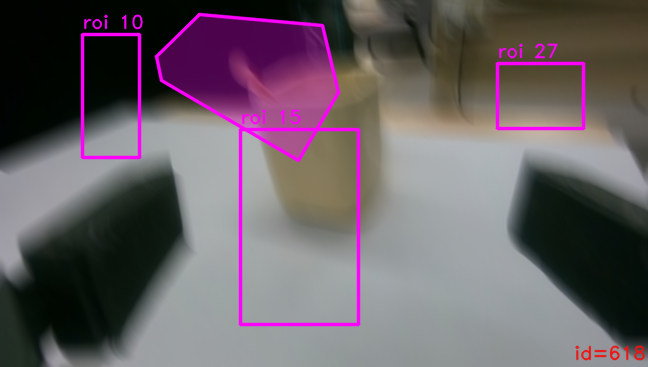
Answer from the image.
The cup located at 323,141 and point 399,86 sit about 281.4 cm from each other.
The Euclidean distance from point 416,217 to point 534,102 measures 236.3 cm.
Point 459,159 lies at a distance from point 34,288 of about 33.2 cm.
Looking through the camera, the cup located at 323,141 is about 23.4 cm away.
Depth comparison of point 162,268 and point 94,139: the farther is point 94,139.
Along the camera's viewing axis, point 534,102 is 215.6 cm out.
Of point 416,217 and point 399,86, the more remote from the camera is point 399,86.
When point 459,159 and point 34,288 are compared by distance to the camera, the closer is point 34,288.
